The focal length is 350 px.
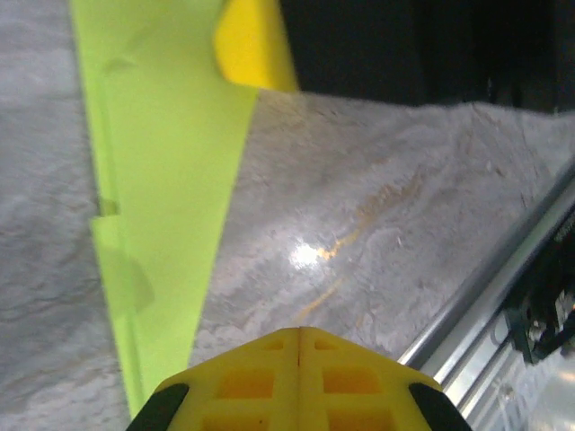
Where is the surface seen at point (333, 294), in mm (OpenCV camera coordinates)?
(19, 36, 162)

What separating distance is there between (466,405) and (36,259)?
265mm

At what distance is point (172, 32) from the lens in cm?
11.2

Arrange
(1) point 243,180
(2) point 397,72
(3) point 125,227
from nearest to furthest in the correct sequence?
1. (2) point 397,72
2. (3) point 125,227
3. (1) point 243,180

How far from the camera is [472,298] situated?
239 mm

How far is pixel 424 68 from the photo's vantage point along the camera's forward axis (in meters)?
0.086

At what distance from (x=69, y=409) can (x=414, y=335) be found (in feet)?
0.544

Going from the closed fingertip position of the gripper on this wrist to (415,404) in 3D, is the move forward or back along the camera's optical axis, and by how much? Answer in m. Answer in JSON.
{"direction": "back", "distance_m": 0.036}

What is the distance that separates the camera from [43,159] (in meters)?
0.097

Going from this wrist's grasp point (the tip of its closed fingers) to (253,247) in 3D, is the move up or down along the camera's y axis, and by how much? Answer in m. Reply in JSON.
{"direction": "up", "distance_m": 0.023}

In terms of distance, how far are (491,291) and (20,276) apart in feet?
0.879

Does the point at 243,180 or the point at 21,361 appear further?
the point at 243,180

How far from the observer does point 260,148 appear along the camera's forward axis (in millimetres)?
134

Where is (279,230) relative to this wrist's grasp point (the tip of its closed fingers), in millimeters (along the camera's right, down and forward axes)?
(-6, -29, 49)

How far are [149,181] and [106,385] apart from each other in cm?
6.7

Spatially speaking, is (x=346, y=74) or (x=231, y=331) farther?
(x=231, y=331)

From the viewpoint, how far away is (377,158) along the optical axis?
16.8cm

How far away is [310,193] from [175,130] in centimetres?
6.0

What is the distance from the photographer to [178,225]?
12.0cm

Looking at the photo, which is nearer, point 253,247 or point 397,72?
point 397,72

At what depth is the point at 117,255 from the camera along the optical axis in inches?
4.34

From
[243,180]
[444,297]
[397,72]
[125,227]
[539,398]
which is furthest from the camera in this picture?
[539,398]

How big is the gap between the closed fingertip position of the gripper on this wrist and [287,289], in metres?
0.054

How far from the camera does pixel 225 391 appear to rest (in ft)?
0.225

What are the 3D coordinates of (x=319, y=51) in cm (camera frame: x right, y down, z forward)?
(0.7, -4.2, 8.9)

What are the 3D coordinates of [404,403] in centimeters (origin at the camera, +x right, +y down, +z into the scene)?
(1.9, 3.1, 5.8)

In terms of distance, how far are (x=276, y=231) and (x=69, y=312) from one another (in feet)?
0.244
